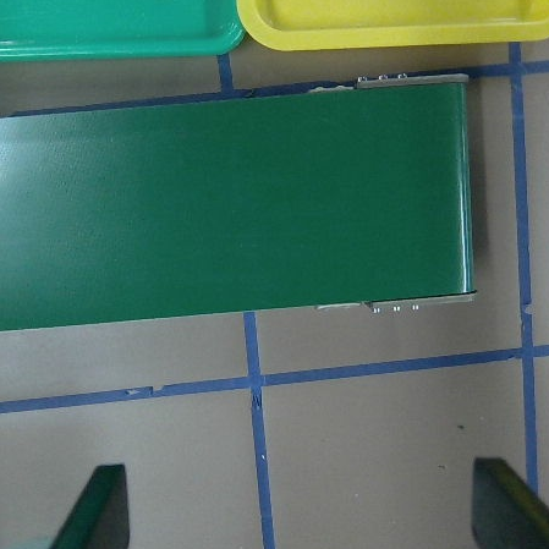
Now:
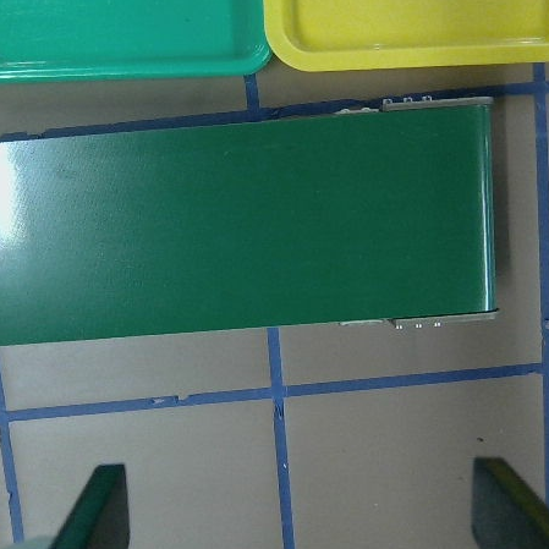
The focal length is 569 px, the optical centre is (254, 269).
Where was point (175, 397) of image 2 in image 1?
[150, 388]
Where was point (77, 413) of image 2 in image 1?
[48, 406]
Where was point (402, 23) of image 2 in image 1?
[377, 4]
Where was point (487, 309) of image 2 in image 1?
[465, 291]
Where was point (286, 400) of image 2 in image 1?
[264, 389]
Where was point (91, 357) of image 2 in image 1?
[62, 348]
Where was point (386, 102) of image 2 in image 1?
[361, 79]
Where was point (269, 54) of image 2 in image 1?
[242, 33]
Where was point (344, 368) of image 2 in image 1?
[322, 355]
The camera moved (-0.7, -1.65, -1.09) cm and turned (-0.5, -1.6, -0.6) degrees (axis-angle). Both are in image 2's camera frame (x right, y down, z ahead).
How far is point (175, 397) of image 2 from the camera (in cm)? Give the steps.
Match in image 1: (150, 388)
Lens distortion: small
Without the rotation = (150, 388) rotated by (0.5, 1.6, 0.6) degrees = (165, 381)
Parallax in y = 381 - 397 = -16 px
Pixels from centre = 381 - 269 = 112 px
Depth = (focal length · move down - pixels from centre · move ahead) / parallax = (569 · (-1.65) - 112 · (-1.09)) / (-16) = (-938.85 - (-122.08)) / (-16) = -816.77 / (-16) = 51.0 cm
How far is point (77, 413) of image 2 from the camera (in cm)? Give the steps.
Match in image 1: (48, 406)
Lens distortion: small
Without the rotation = (48, 406) rotated by (0.5, 1.6, 0.6) degrees = (65, 397)
Parallax in y = 397 - 413 = -16 px
Pixels from centre = 397 - 269 = 128 px
Depth = (focal length · move down - pixels from centre · move ahead) / parallax = (569 · (-1.65) - 128 · (-1.09)) / (-16) = (-938.85 - (-139.52)) / (-16) = -799.33 / (-16) = 50.0 cm
